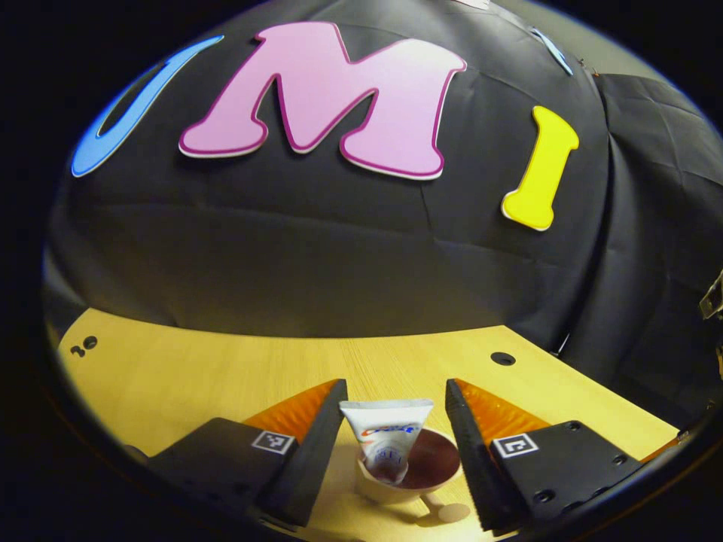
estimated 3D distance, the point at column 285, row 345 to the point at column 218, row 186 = 292 mm
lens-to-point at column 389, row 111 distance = 252 mm
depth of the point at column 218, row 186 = 254 mm
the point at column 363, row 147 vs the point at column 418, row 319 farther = the point at column 418, row 319
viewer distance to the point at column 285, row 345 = 371 mm
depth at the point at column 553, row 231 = 402 mm
